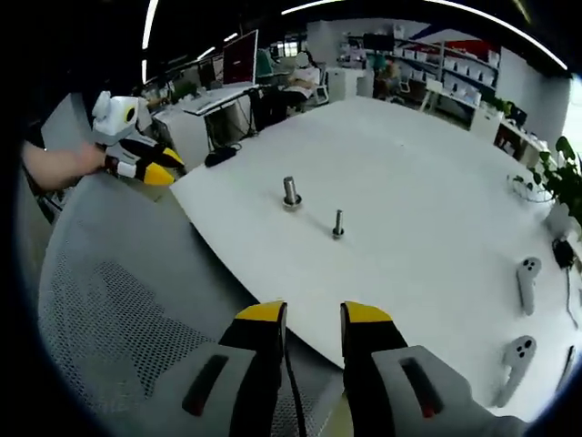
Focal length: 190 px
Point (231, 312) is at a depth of 247 mm.
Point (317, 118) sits 731 mm from the camera.
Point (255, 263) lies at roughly 302 mm from the camera.
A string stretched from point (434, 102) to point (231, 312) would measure 5471 mm.
